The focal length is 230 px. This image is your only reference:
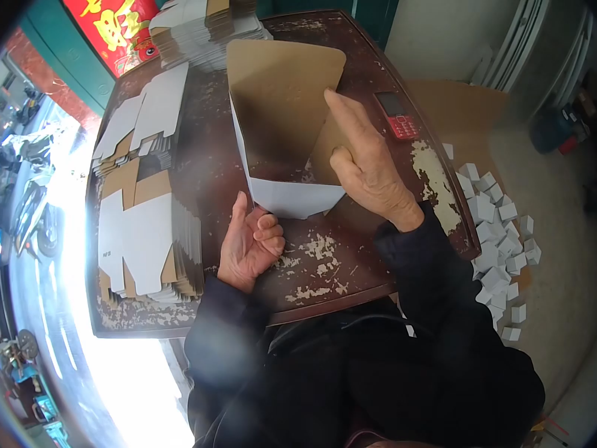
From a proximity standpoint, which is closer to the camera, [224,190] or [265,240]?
[265,240]

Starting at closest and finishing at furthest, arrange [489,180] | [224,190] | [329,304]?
1. [329,304]
2. [224,190]
3. [489,180]

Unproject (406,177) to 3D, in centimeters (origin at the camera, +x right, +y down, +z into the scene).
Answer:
(20.5, -8.9, 39.8)

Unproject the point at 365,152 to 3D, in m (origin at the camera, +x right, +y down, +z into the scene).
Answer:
(0.061, -0.066, 0.199)

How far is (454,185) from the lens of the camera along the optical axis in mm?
376

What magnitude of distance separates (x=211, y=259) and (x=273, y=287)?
4.79 inches

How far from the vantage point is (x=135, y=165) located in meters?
0.346

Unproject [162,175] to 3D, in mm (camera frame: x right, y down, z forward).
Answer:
(-225, -79, 327)

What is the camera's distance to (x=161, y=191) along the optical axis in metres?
0.317

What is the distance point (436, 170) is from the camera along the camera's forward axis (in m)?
0.399

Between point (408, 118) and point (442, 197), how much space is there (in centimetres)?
17.8

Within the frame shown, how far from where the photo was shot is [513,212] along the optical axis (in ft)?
2.987

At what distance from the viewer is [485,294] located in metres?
0.736

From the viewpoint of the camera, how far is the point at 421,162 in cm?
40.3

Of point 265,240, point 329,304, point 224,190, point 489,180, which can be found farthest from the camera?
point 489,180

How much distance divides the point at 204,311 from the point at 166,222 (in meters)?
0.140

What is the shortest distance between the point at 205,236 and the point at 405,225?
32.3 cm

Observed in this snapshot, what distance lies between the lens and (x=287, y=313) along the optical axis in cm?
34.7

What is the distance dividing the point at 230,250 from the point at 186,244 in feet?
0.288

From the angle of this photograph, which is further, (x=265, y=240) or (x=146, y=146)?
(x=146, y=146)

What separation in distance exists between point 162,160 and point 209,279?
26.8 cm

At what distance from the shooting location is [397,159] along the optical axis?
0.408m
